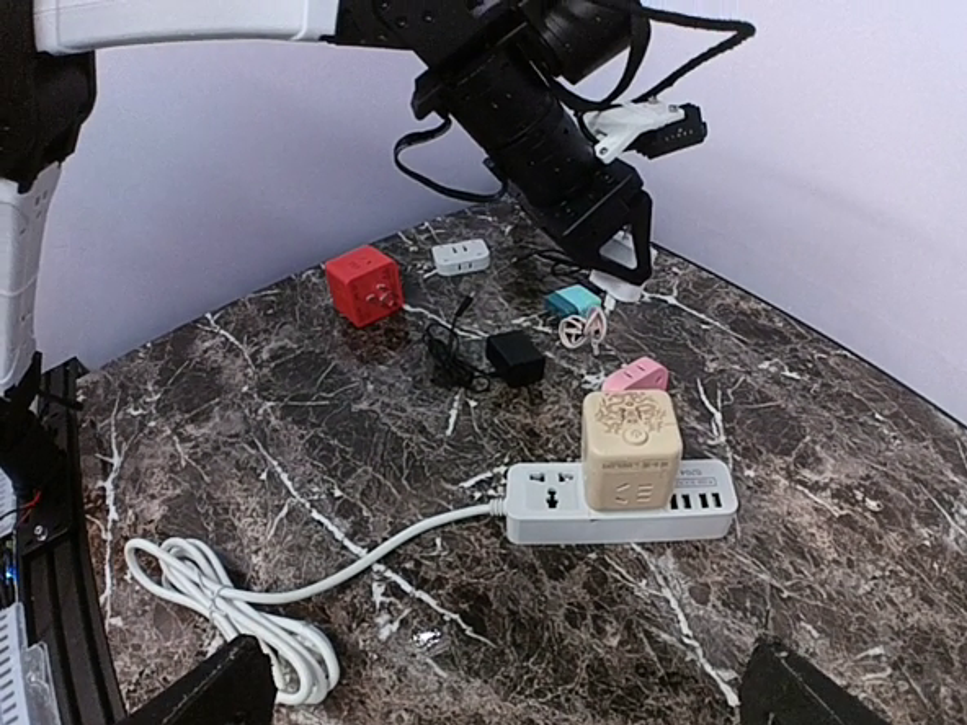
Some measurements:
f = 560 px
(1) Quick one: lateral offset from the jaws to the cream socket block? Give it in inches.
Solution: right by 2.8
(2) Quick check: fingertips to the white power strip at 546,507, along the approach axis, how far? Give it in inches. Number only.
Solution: 9.2
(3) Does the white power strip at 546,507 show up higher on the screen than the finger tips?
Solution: yes
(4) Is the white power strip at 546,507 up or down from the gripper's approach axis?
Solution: down
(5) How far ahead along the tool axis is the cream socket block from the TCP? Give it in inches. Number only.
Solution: 8.8
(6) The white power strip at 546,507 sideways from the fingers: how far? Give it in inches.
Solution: right by 1.0
